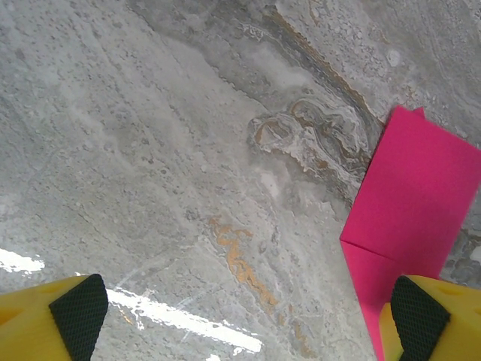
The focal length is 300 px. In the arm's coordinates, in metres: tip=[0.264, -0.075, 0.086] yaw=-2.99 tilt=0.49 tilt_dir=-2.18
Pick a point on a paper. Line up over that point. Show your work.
Paper: pixel (419, 184)
Going straight down, the gripper lands at: (202, 231)
Error right in the image ≈ 0.157 m
Error up in the image ≈ 0.020 m
Image right, in the arm's axes = (cos(yaw), sin(yaw)) = (cos(-2.99), sin(-2.99)) = (-0.989, -0.151)
Image up, in the arm's axes = (-sin(yaw), cos(yaw)) = (0.151, -0.989)
Move = error right × image right + error up × image up = 0.157 × (-0.989, -0.151) + 0.020 × (0.151, -0.989) = (-0.152, -0.043) m
Target = tip + move = (0.264, -0.075) + (-0.152, -0.043) = (0.112, -0.118) m
Distance to move = √((-0.152)² + (-0.043)²) = 0.158 m
Already lined up (within 0.02 m)? 0.158 ≥ 0.02, so no
